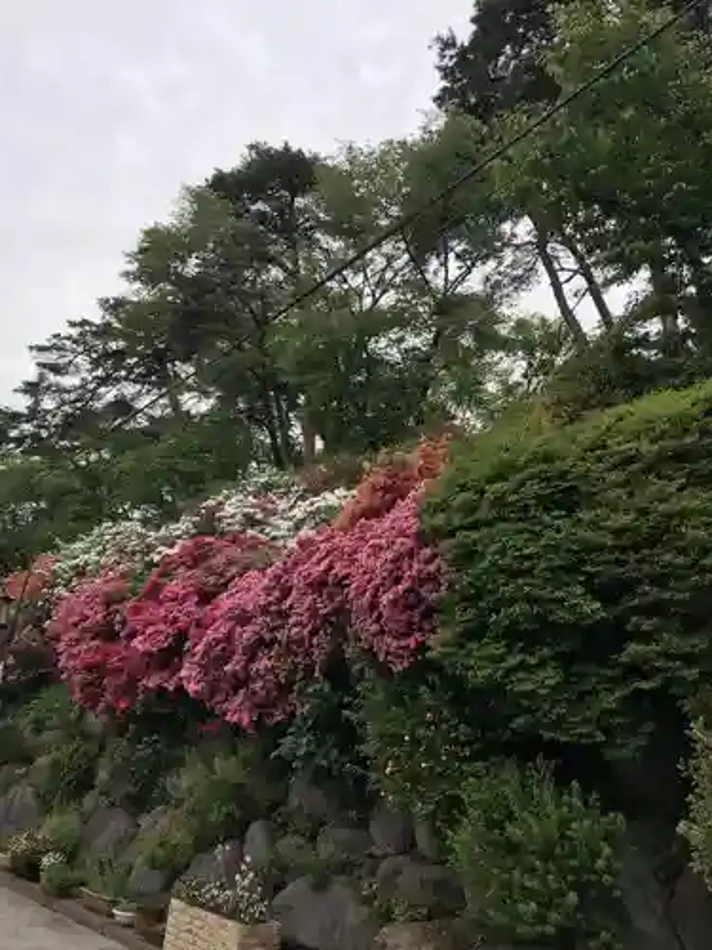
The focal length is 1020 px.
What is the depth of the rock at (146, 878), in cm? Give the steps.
Edge pixels: (128, 877), (167, 889)
Actual size ≈ 29.8 cm
Size in the image = √((167 − 128)² + (889 − 877)²) = 41 px
Depth = focal length × actual size ÷ size in the image = 1020 × 29.8 ÷ 41 = 741.4 cm
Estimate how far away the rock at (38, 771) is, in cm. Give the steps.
Edge pixels: (47, 755), (33, 787)
Actual size ≈ 34.8 cm
Size in the image = √((47 − 33)² + (787 − 755)²) = 35 px
Depth = focal length × actual size ÷ size in the image = 1020 × 34.8 ÷ 35 = 1014.2 cm
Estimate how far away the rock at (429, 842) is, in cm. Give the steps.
Edge pixels: (422, 819), (433, 860)
Actual size ≈ 23.6 cm
Size in the image = √((433 − 422)² + (860 − 819)²) = 42 px
Depth = focal length × actual size ÷ size in the image = 1020 × 23.6 ÷ 42 = 573.1 cm
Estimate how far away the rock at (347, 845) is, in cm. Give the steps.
Edge pixels: (317, 842), (371, 844)
Actual size ≈ 33.4 cm
Size in the image = √((371 − 317)² + (844 − 842)²) = 54 px
Depth = focal length × actual size ÷ size in the image = 1020 × 33.4 ÷ 54 = 630.9 cm
